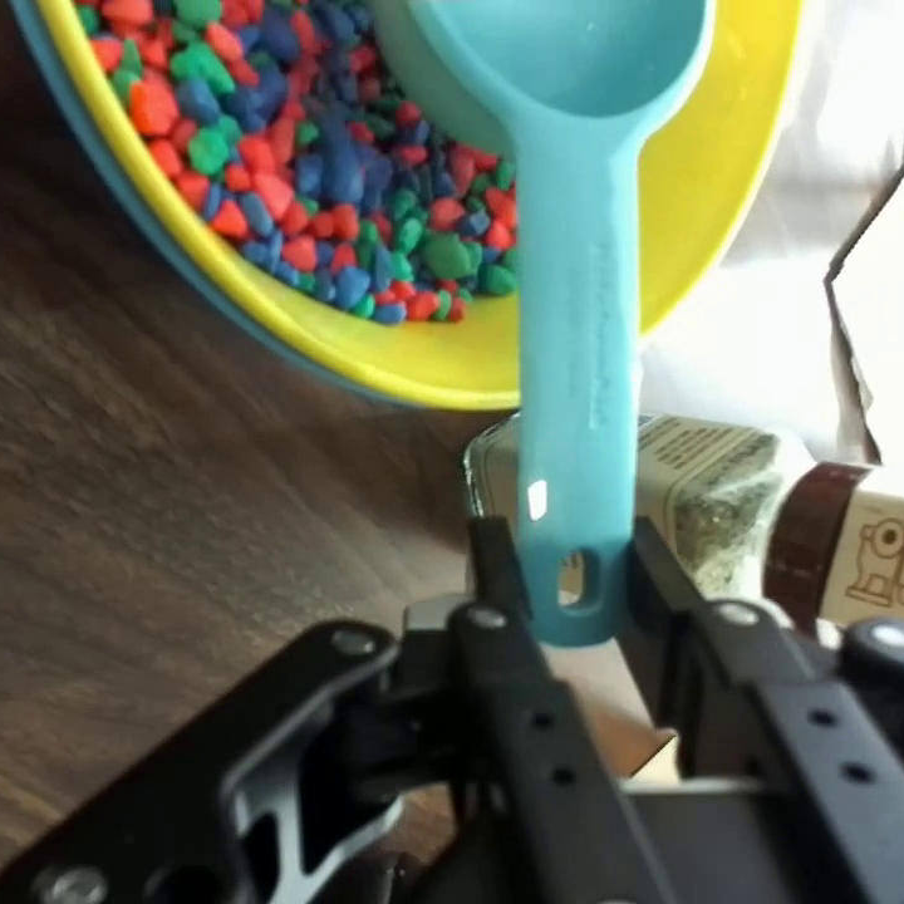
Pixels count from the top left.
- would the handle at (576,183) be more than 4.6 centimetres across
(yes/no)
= no
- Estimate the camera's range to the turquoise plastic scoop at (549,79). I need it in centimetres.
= 15.7
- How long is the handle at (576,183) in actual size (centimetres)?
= 8.2
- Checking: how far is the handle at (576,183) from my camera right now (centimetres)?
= 14.7
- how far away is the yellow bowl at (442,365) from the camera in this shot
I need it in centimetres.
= 17.2
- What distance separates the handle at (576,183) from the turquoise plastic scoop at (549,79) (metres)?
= 0.023
